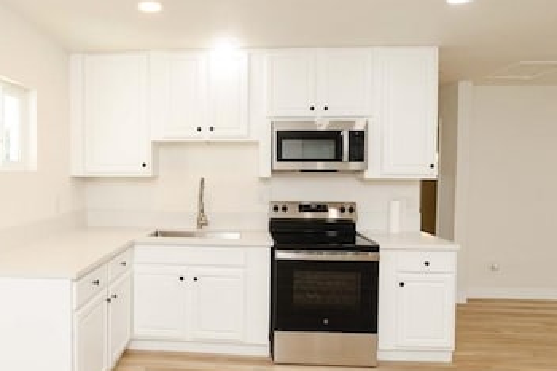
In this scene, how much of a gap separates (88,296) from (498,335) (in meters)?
3.54

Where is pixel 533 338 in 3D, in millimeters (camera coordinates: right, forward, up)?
(2133, 4122, -1299)

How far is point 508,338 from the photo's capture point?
13.4 ft

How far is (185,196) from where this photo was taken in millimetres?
3813

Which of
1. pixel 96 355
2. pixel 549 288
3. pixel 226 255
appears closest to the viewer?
pixel 96 355

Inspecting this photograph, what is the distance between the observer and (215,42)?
321 centimetres

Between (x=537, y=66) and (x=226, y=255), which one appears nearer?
(x=226, y=255)

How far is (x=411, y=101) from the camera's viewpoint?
3553 millimetres

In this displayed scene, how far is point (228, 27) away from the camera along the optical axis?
2.88 meters

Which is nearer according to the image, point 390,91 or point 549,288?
point 390,91

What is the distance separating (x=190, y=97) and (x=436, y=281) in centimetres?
232

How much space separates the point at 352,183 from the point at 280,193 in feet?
2.07

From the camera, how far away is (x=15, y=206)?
2.52 m

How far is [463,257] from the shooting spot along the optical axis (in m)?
5.24

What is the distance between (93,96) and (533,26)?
3.23m

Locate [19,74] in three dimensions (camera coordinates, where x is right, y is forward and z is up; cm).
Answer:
(-169, 256, 73)

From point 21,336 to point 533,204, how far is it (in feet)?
17.5

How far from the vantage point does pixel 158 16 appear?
2.61 m

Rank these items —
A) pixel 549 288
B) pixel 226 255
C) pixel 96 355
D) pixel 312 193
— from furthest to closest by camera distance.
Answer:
pixel 549 288, pixel 312 193, pixel 226 255, pixel 96 355

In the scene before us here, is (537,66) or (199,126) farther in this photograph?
(537,66)

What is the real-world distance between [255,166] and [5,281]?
2298mm

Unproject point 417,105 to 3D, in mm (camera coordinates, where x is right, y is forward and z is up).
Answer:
(1053, 3562, 631)

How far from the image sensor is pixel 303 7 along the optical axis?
2.57m
